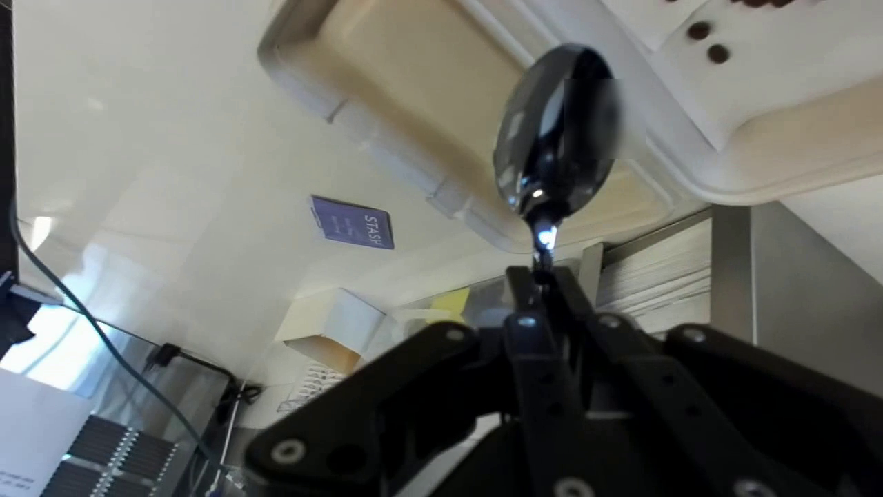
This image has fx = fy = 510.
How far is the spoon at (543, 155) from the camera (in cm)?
16.7
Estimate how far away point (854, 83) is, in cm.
22.7
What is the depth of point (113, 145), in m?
0.479
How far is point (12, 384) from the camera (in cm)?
111.6
